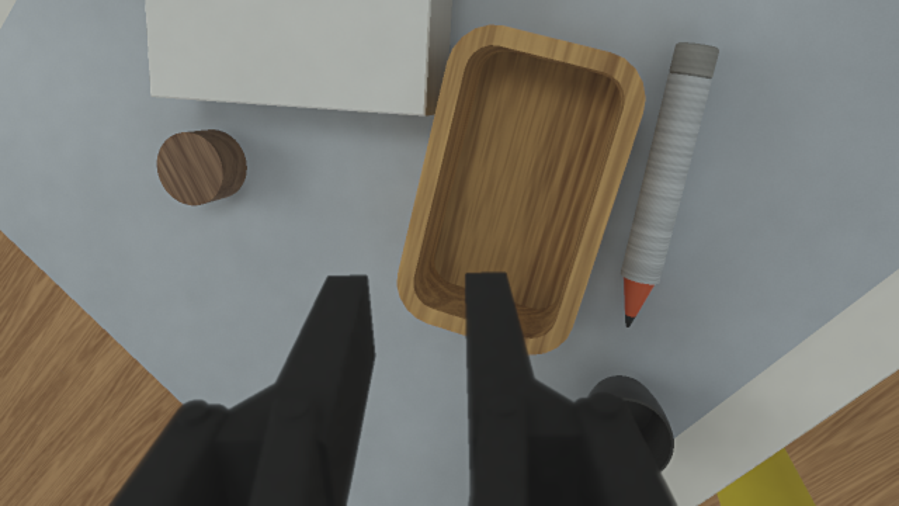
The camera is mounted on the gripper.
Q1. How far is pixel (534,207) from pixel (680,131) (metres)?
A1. about 0.075 metres

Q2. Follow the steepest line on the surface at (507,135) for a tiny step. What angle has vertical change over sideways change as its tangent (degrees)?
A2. about 0 deg

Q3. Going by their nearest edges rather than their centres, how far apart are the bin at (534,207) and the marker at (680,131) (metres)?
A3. about 0.010 metres

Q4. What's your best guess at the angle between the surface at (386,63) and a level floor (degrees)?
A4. about 0 deg

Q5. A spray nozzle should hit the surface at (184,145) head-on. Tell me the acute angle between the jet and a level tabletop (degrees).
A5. about 90 deg

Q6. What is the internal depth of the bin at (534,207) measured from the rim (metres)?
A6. about 0.041 metres

